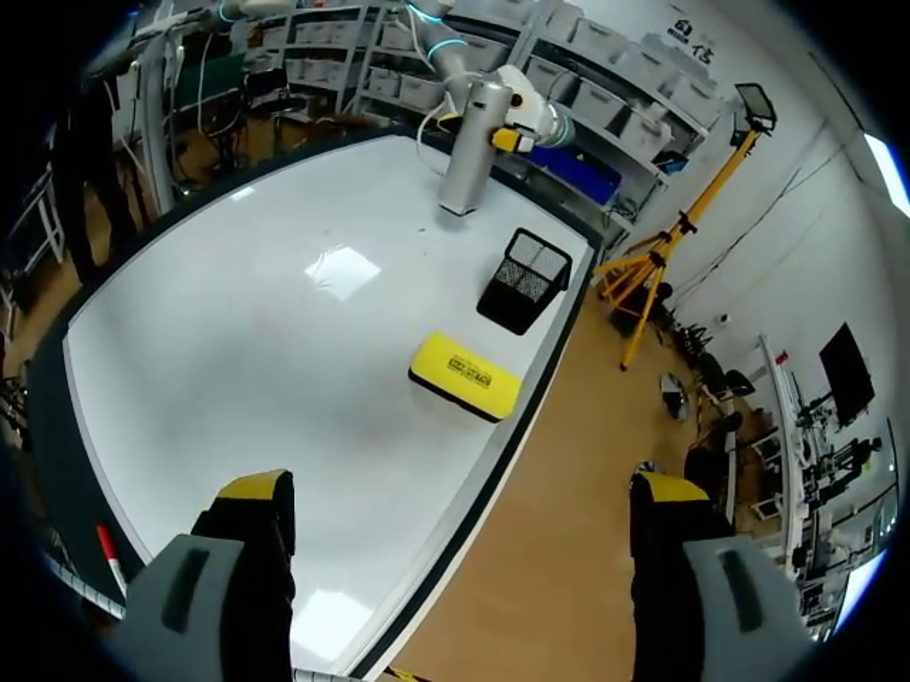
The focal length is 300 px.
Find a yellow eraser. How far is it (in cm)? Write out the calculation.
Position in the image: (447, 368)
Edge pixels: (418, 353), (514, 406)
Size in the image = √((514 - 418)² + (406 - 353)²) = 110 px
Actual size ≈ 10.8 cm
Distance = focal length × actual size / size in the image = 300 × 10.8 / 110 = 29.5 cm
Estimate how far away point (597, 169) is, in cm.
146.3
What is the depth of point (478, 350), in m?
0.350
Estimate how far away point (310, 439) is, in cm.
23.6
